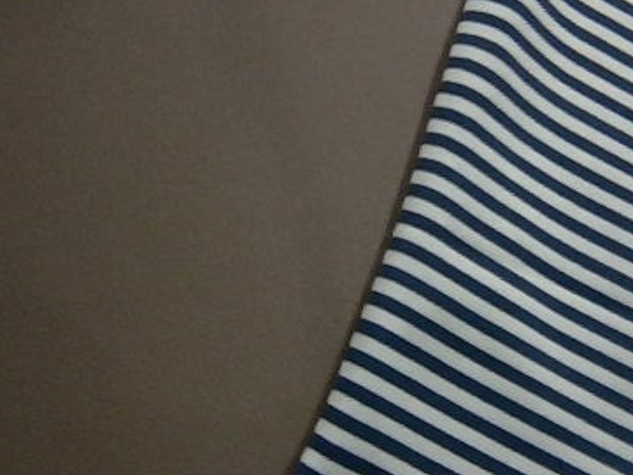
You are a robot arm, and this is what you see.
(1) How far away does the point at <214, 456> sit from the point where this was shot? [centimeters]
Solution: From the lens, the point at <214, 456> is about 16.6 centimeters away.
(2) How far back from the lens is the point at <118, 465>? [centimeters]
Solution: The point at <118, 465> has a depth from the camera of 16.3 centimeters.
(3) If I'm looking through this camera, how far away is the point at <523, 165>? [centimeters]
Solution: Seen from the camera, the point at <523, 165> lies at a depth of 18.4 centimeters.
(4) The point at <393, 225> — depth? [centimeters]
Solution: The distance from the camera to the point at <393, 225> is 17.9 centimeters.
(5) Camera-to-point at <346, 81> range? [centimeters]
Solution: From the viewpoint of this photo, the point at <346, 81> is 18.2 centimeters away.
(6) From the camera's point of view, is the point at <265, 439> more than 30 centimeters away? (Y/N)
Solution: N.
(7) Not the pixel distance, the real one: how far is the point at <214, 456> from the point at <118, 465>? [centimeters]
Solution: Straight-line distance, the point at <214, 456> to the point at <118, 465>: 1.9 centimeters.
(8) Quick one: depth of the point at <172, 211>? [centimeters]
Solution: The point at <172, 211> appears at a camera distance of 17.2 centimeters.
